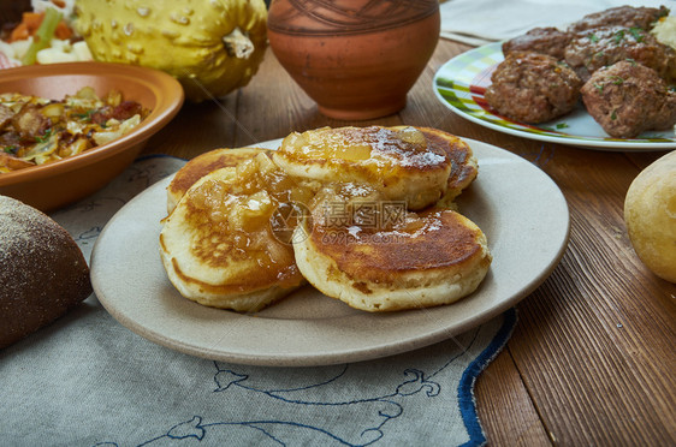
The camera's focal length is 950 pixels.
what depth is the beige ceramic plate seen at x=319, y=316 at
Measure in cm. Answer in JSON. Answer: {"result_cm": 48.3}
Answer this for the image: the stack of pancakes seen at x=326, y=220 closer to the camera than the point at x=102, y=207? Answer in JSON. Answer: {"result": true}
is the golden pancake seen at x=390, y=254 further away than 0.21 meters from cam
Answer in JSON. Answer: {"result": true}
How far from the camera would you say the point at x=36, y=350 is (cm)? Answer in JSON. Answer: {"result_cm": 50.7}
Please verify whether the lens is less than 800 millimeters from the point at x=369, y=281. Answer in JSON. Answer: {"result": true}
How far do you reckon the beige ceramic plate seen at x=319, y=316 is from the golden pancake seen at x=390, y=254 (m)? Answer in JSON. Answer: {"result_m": 0.051}
